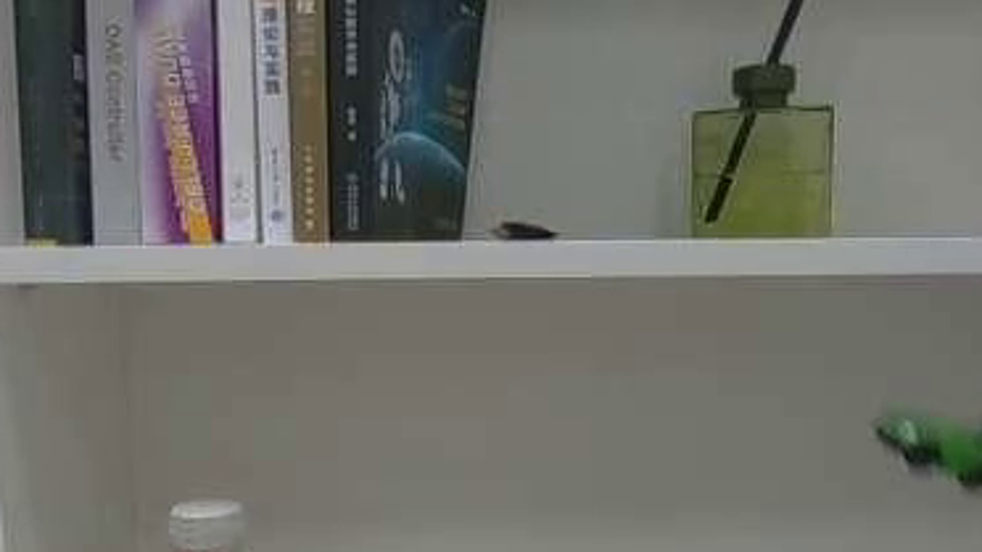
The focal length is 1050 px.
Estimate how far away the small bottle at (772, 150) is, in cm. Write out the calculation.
Physical size ~ 8.9 cm
Edges: (692, 150), (832, 150)
Size in pixels = 832 - 692 = 140 px
Depth = focal length * physical size / size in pixels = 1050 * 8.9 / 140 = 66.8 cm
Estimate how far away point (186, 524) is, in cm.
51.6
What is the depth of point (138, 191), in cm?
57.6
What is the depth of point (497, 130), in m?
0.742
